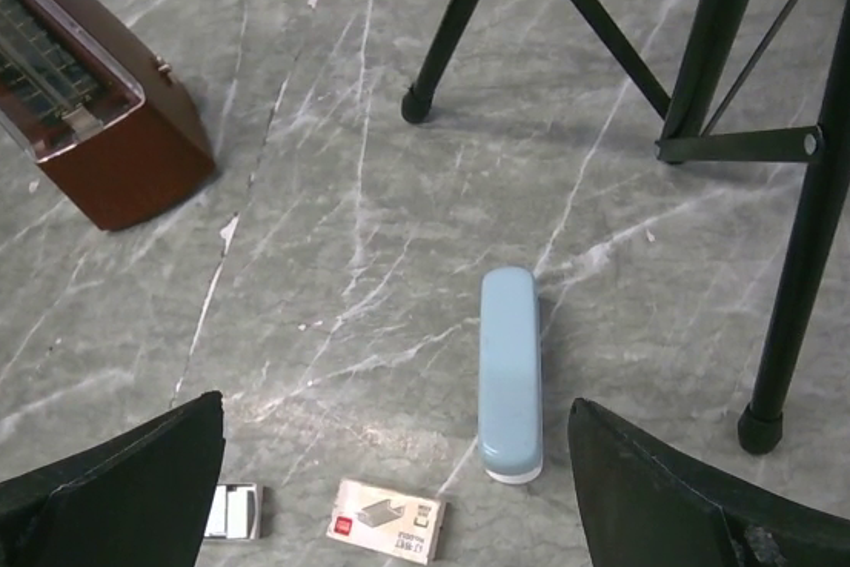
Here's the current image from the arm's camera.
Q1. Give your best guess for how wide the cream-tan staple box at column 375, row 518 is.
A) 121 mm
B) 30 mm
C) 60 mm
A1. B

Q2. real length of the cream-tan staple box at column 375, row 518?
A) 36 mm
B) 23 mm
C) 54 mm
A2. C

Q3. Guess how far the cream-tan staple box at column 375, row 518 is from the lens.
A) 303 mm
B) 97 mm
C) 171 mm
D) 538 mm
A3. A

